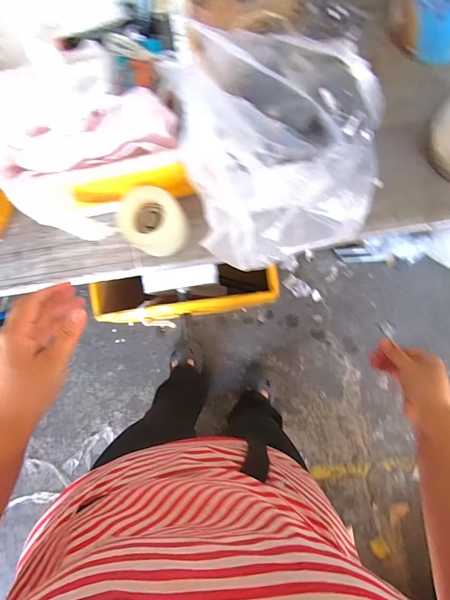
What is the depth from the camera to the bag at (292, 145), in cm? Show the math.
Edge pixels: (253, 32), (253, 270)
Real span across the line of sight ≈ 25.9 cm
Span in pixels = 270 - 32 = 238 px
Focal length ≈ 350 px
Depth = focal length · real span / span in pixels = 350 · 25.9 / 238 = 38.1 cm
